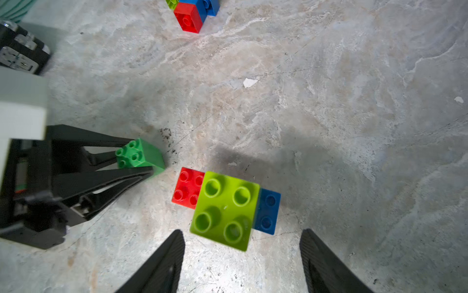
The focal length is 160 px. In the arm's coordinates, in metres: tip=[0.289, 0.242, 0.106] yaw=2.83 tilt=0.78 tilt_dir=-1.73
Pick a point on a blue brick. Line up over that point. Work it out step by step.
Blue brick: at (268, 211)
Going straight down, the gripper lands at: (239, 238)
Error right in the image ≈ 0.018 m
Error up in the image ≈ 0.012 m
Image right, in the arm's axes = (cos(yaw), sin(yaw)) = (cos(2.83), sin(2.83)) = (-0.952, 0.307)
Image up, in the arm's axes = (-sin(yaw), cos(yaw)) = (-0.307, -0.952)
Move = error right × image right + error up × image up = 0.018 × (-0.952, 0.307) + 0.012 × (-0.307, -0.952) = (-0.021, -0.006) m
Goal = tip + move = (0.289, 0.242) + (-0.021, -0.006) = (0.268, 0.236) m
Distance to move = √((-0.021)² + (-0.006)²) = 0.022 m
Lined up to begin with (within 0.02 m)? 0.022 ≥ 0.02, so no
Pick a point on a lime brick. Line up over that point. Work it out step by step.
Lime brick: at (225, 211)
Going straight down, the gripper lands at: (239, 238)
Error right in the image ≈ -0.006 m
Error up in the image ≈ 0.014 m
Image right, in the arm's axes = (cos(yaw), sin(yaw)) = (cos(2.83), sin(2.83)) = (-0.952, 0.307)
Image up, in the arm's axes = (-sin(yaw), cos(yaw)) = (-0.307, -0.952)
Move = error right × image right + error up × image up = -0.006 × (-0.952, 0.307) + 0.014 × (-0.307, -0.952) = (0.001, -0.015) m
Goal = tip + move = (0.289, 0.242) + (0.001, -0.015) = (0.290, 0.227) m
Distance to move = √(0.001² + (-0.015)²) = 0.015 m
Lined up to begin with (within 0.02 m)? 0.015 < 0.02, so yes
